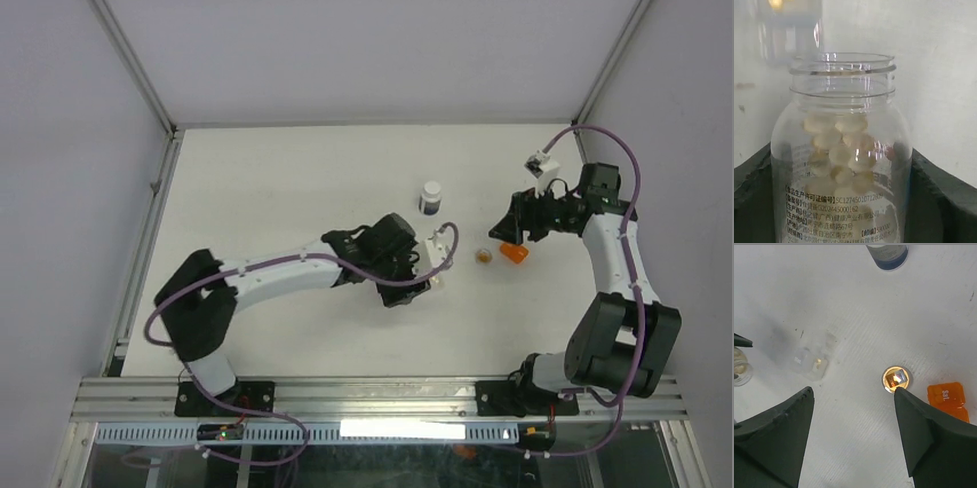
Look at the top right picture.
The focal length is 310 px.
the point at (900, 103) range from camera: 0.217 meters.
the point at (880, 232) distance from viewpoint: 0.102 meters.
extra depth of the point at (734, 46) over the point at (946, 208): 0.129 meters.
camera range to the point at (882, 163): 0.098 meters.
